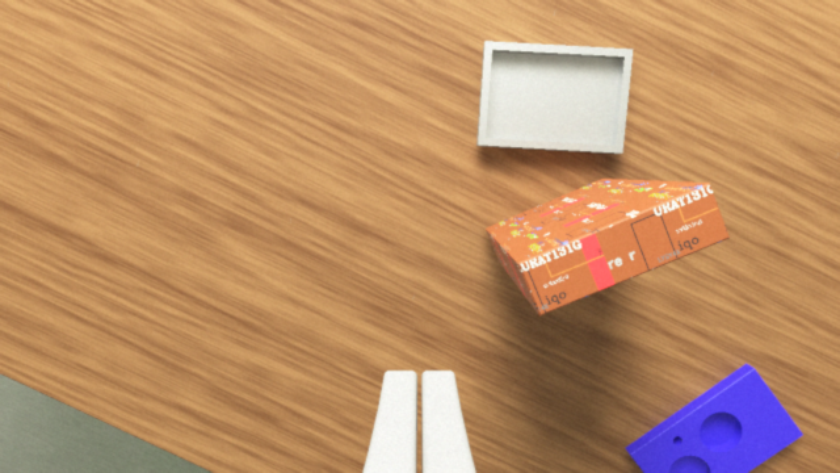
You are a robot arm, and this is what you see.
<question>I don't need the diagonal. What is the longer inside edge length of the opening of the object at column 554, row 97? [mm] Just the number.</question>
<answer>86</answer>
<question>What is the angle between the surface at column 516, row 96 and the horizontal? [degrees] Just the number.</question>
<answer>0</answer>
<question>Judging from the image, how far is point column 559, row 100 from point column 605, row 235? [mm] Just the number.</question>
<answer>161</answer>
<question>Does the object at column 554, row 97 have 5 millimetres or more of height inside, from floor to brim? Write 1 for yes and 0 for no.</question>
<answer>1</answer>
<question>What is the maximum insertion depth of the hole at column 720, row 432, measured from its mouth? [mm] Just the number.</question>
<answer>9</answer>
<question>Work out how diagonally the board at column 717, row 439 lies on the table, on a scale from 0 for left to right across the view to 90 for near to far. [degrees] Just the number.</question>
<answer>38</answer>
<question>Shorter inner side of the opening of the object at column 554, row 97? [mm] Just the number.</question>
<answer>57</answer>
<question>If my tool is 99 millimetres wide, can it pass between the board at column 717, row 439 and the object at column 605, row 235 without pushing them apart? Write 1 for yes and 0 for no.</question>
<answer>1</answer>
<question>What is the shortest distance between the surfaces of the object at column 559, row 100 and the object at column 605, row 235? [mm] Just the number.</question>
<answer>17</answer>
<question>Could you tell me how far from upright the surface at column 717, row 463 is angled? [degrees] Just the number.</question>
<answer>89</answer>
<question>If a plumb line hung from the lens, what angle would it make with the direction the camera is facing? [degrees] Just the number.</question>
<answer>7</answer>
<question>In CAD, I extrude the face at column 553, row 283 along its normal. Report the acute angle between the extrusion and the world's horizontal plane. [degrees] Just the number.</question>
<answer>90</answer>
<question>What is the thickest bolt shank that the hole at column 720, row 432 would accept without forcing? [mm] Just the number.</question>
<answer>30</answer>
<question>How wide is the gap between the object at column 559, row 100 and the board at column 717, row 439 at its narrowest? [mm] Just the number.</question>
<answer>177</answer>
